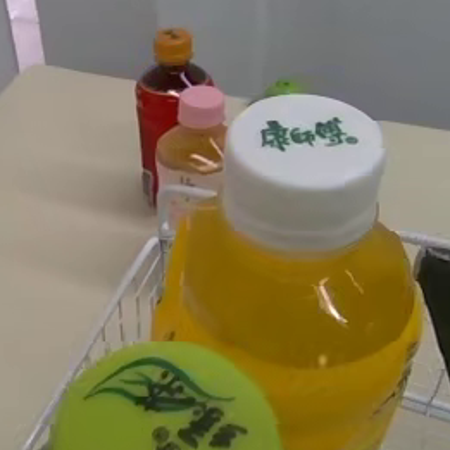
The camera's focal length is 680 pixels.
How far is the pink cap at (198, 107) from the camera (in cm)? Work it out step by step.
Physical span ~ 2.9 cm
Endpoints: (178, 107), (223, 107)
Span in the image = 223 - 178 = 45 px
Distance = focal length * physical span / span in the image = 680 * 2.9 / 45 = 43.8 cm
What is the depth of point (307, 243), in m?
0.121
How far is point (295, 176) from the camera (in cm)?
11.6
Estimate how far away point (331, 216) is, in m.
0.117
